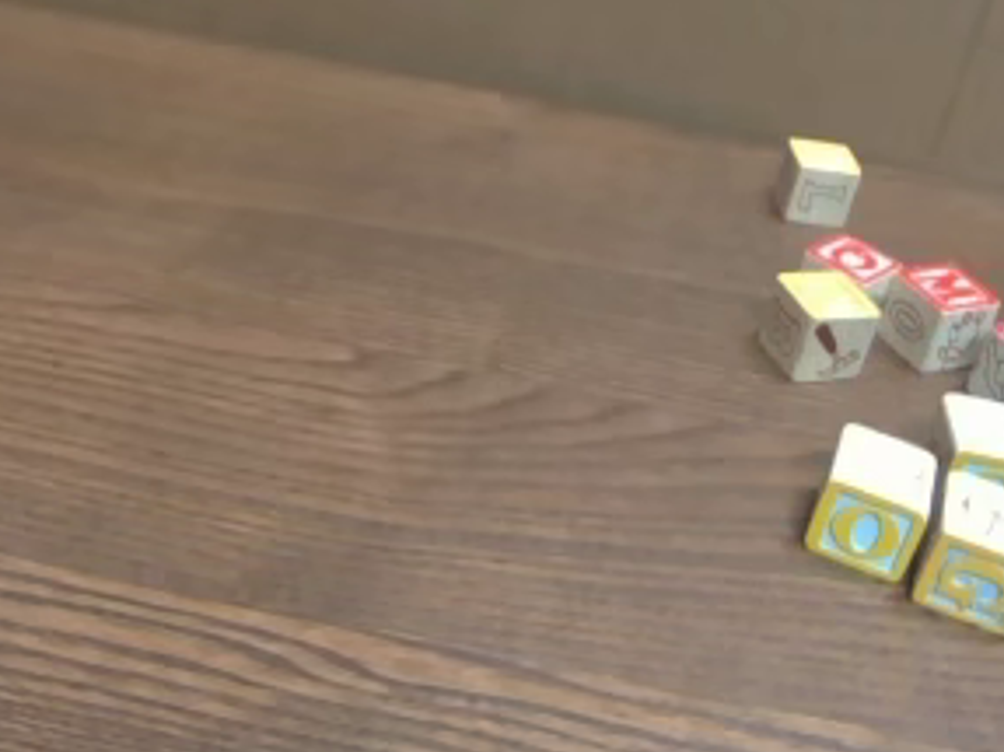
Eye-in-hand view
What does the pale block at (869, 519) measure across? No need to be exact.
3 cm

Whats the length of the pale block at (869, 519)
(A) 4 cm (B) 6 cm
(A)

